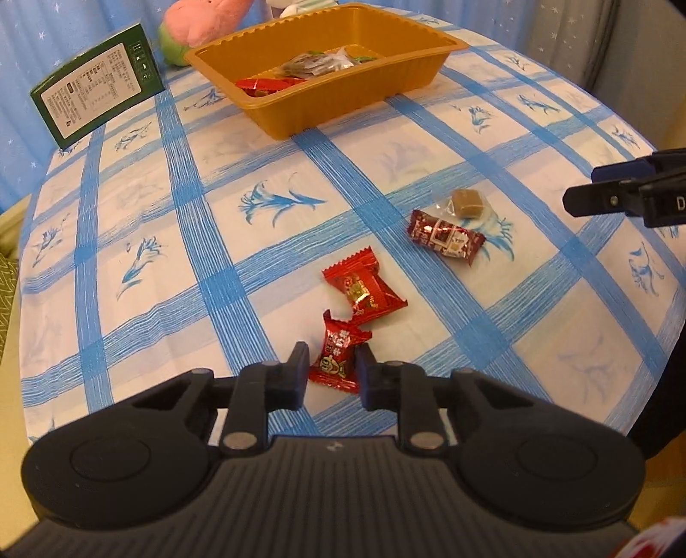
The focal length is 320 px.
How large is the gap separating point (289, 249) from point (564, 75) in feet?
4.518

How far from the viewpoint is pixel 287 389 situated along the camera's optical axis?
0.091m

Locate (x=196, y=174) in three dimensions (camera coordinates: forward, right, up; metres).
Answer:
(0.265, -0.126, 0.090)

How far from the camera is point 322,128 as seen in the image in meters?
0.285

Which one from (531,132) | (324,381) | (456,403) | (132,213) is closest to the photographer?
(456,403)

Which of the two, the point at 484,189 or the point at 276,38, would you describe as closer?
the point at 484,189

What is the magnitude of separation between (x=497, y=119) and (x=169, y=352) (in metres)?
0.371

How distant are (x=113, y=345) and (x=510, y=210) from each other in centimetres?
31.0

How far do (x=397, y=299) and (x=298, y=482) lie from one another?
131 mm

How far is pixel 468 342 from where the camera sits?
0.557 feet

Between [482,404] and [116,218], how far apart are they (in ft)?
1.012

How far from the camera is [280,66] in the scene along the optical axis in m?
0.334

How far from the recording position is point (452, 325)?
0.177m

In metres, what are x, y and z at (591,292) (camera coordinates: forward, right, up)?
(0.176, 0.186, -0.015)

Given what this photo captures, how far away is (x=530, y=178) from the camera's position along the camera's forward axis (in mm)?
237

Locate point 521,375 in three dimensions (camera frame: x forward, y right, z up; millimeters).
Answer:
(155, 109, -60)

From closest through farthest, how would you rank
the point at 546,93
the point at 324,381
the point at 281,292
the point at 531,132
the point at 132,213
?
the point at 324,381
the point at 281,292
the point at 132,213
the point at 531,132
the point at 546,93

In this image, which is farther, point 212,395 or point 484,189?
point 484,189

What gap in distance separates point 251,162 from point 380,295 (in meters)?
0.175

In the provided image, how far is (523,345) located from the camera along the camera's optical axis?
0.164 metres

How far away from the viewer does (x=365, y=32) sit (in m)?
0.368

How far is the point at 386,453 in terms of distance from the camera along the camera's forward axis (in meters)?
0.056

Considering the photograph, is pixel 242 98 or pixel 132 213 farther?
pixel 132 213
